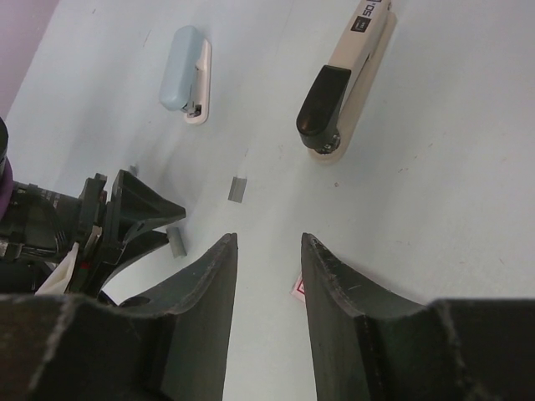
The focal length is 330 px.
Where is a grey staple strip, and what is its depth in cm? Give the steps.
Location: (238, 183)
Edges: (234, 202), (240, 178)
Span in pixels = √((240 − 234)² + (202 − 178)²) = 25 px
Actual span ≈ 2.5 cm
Distance from the camera = focal length × actual span ÷ span in pixels = 330 × 2.5 ÷ 25 = 33.0 cm
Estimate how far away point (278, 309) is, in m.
0.308
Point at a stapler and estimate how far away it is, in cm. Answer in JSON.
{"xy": [328, 119], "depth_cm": 25.4}
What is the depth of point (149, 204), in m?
0.312
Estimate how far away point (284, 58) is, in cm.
34.5
